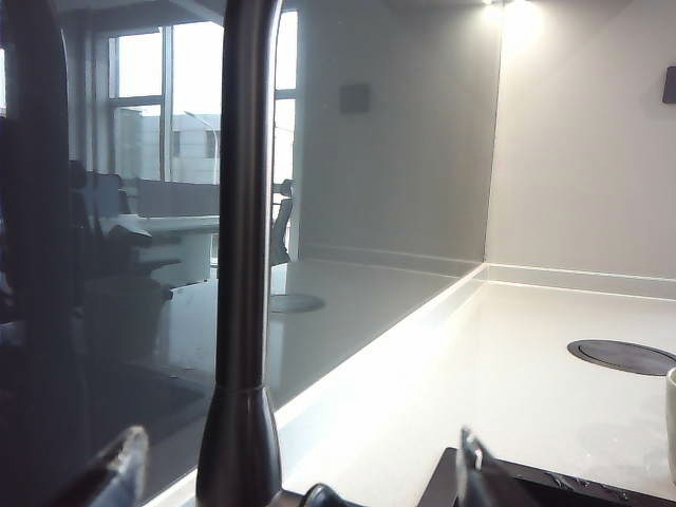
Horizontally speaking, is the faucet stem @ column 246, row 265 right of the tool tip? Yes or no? No.
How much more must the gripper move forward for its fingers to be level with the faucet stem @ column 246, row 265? 4.6 in or so.
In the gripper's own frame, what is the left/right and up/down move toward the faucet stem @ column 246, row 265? You'd move 1.4 in to the left and 1.1 in down.
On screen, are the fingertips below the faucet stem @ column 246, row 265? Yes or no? Yes.
